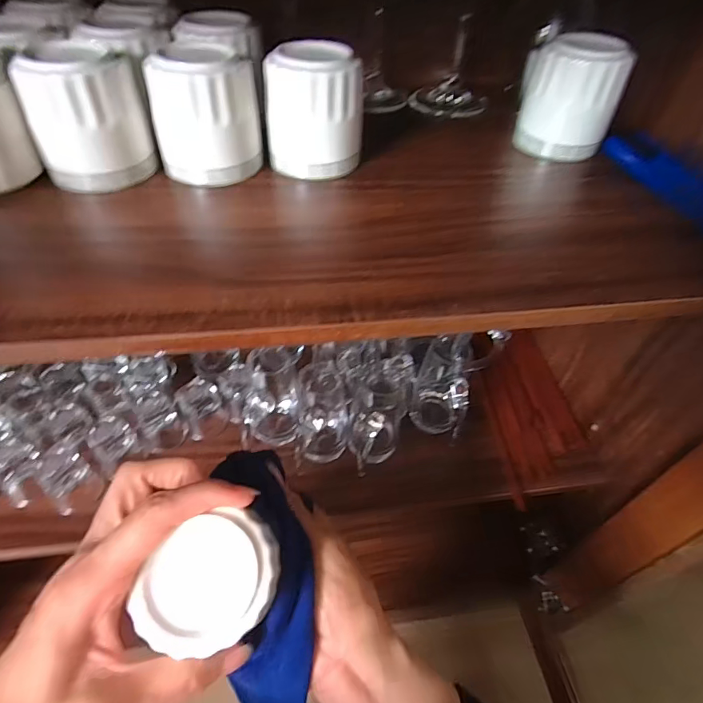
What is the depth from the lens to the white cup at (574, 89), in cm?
32.9
